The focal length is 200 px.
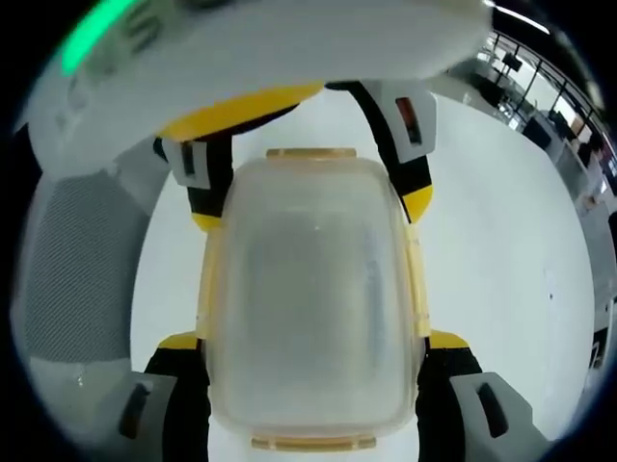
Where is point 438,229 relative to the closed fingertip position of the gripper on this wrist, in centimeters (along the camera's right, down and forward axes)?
(12.1, -6.3, 5.7)

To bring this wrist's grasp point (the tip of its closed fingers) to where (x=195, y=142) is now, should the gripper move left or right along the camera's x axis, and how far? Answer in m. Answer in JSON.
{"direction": "left", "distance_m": 0.066}

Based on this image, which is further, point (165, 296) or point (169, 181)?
point (169, 181)

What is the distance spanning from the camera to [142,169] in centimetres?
19.4

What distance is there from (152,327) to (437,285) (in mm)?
280

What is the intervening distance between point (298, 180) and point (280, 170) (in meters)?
0.022

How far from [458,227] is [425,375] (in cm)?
17.1

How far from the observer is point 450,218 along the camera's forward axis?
0.191m

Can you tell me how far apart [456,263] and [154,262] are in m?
0.316

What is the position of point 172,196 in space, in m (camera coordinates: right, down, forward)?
(-0.171, -0.049, 0.205)

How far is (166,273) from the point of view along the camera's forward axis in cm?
16.7

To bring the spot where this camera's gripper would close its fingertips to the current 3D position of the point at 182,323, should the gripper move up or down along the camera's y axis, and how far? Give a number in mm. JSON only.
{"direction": "down", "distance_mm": 24}

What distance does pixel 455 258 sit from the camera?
17.1 cm

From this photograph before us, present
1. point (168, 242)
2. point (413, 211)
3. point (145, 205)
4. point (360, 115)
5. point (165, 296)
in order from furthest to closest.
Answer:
1. point (360, 115)
2. point (145, 205)
3. point (168, 242)
4. point (165, 296)
5. point (413, 211)

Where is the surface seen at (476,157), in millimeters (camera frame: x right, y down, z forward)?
(279, -135, 241)

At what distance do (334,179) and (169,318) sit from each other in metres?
0.212

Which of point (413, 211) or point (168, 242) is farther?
point (168, 242)

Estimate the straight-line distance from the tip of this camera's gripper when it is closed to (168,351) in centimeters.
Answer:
10.4

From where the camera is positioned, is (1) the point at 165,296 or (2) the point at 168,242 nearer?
(1) the point at 165,296

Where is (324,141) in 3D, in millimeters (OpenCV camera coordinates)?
(16, -120, 235)

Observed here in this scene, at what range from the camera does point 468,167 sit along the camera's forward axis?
0.227m

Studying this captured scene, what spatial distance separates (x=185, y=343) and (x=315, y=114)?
0.310m

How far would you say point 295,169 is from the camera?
19.6 centimetres

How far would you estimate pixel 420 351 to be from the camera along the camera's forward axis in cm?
9.5

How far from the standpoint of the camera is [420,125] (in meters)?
0.068

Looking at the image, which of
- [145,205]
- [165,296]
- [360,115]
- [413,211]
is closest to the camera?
[413,211]

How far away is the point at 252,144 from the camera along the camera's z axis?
23.5 centimetres
